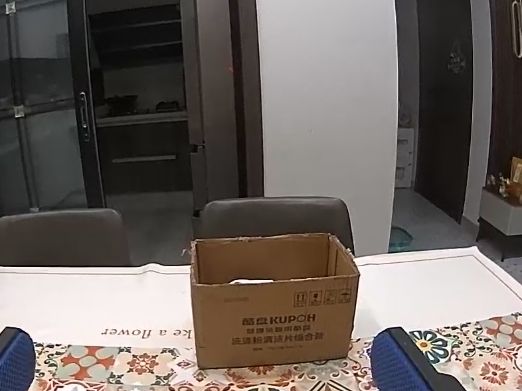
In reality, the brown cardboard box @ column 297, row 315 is 224 mm wide.
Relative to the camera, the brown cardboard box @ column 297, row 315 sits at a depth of 536 mm.
